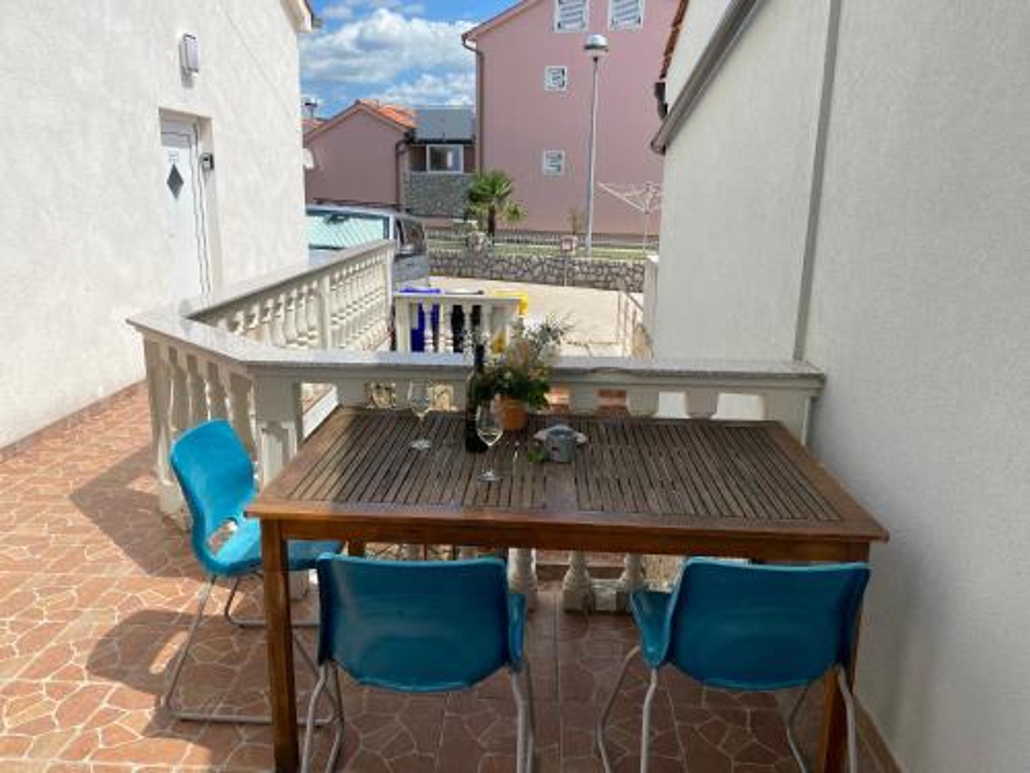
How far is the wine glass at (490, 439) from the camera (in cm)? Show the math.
Endpoints: (487, 401), (494, 482)
Actual span ≈ 28.1 cm
Apparent span = √((494 - 487)² + (482 - 401)²) = 81 px
Focal length ≈ 770 px
Distance = focal length × actual span / apparent span = 770 × 28.1 / 81 = 267.1 cm
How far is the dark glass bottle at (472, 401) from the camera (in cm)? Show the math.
Endpoints: (475, 345), (476, 453)
Actual span ≈ 38.2 cm
Apparent span = √((476 - 475)² + (453 - 345)²) = 108 px
Distance = focal length × actual span / apparent span = 770 × 38.2 / 108 = 272.4 cm
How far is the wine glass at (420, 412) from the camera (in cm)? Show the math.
Endpoints: (419, 382), (422, 450)
Actual span ≈ 27.0 cm
Apparent span = √((422 - 419)² + (450 - 382)²) = 68 px
Distance = focal length × actual span / apparent span = 770 × 27.0 / 68 = 305.7 cm
